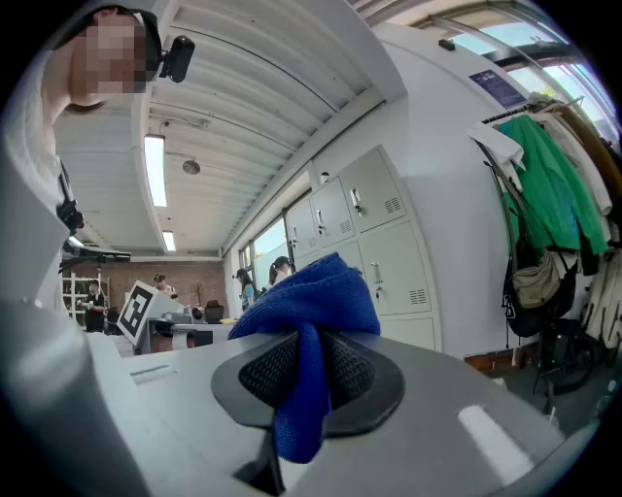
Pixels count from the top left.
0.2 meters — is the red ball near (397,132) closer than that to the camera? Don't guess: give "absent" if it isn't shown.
absent
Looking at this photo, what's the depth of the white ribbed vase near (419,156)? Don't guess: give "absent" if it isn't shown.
absent
Report the point-to-point distance between point (323,333) and point (309,248).
approx. 0.99 meters
